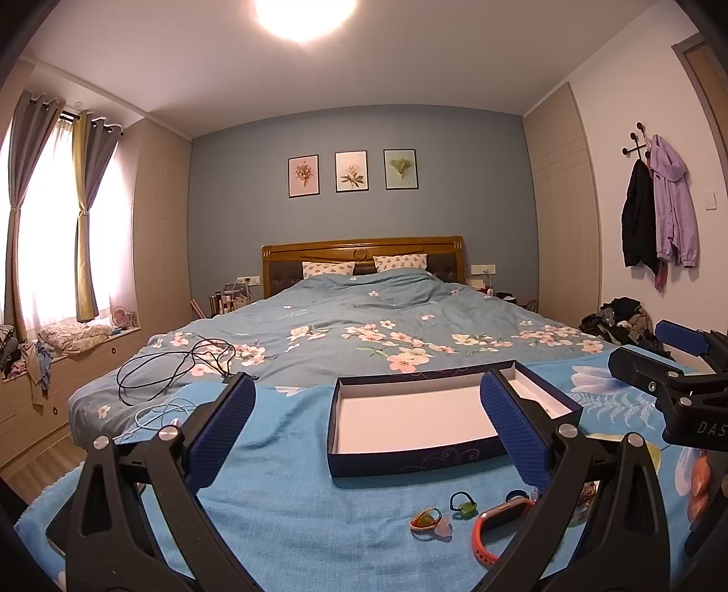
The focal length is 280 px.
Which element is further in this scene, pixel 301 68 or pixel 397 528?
pixel 301 68

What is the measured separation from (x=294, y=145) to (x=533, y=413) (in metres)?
2.810

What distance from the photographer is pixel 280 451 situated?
10.50 inches

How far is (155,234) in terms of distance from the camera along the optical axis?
1.995m

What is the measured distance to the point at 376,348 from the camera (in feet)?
2.391

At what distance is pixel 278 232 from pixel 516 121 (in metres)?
2.710

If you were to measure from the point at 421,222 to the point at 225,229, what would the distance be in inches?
74.43

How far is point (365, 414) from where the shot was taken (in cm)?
35.3

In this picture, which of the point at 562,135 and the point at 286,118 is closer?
the point at 562,135

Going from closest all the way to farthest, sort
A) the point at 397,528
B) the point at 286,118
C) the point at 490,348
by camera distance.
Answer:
the point at 397,528
the point at 490,348
the point at 286,118

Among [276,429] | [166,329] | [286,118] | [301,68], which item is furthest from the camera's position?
[286,118]

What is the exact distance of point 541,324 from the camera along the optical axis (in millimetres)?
992

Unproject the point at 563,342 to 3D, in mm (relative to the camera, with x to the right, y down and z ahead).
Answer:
(655, 163, 763)

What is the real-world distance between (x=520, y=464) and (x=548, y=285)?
2758 millimetres

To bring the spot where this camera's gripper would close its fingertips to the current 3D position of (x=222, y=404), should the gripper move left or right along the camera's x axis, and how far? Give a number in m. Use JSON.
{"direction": "left", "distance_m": 0.051}

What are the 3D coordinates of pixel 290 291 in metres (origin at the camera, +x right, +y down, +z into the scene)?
(-0.568, -0.018, 2.014)

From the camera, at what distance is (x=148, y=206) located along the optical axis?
1.851 meters

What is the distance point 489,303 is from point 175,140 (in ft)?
10.416

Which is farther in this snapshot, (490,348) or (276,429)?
(490,348)

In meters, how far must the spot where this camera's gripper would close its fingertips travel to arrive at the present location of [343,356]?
0.570

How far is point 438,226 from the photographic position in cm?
241.7

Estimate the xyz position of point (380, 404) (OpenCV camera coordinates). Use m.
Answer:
(0.018, 0.158, 0.381)

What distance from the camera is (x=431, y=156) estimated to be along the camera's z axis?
2.335 metres

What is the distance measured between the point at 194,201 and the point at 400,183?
213.2 centimetres

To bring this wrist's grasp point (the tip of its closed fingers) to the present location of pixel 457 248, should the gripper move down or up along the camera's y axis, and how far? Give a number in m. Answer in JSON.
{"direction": "up", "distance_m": 0.428}

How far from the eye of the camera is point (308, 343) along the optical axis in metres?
0.805

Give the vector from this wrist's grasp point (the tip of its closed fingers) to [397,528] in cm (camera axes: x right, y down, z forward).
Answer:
(2.4, 15.2, 3.3)
